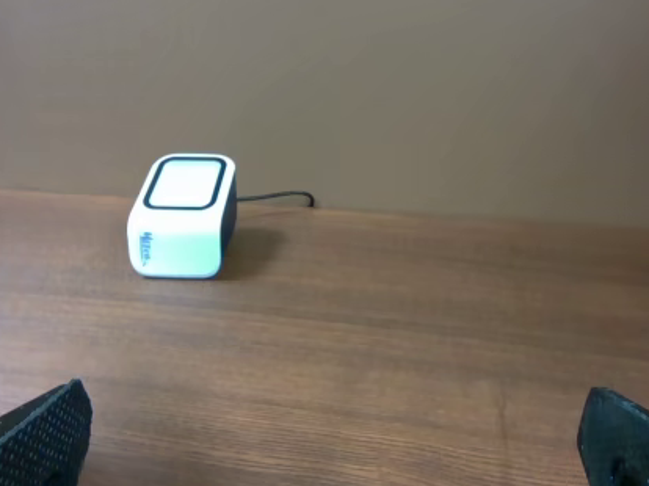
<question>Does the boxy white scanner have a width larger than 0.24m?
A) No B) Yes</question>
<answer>A) No</answer>
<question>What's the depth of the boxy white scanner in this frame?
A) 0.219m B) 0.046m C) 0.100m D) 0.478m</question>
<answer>D) 0.478m</answer>
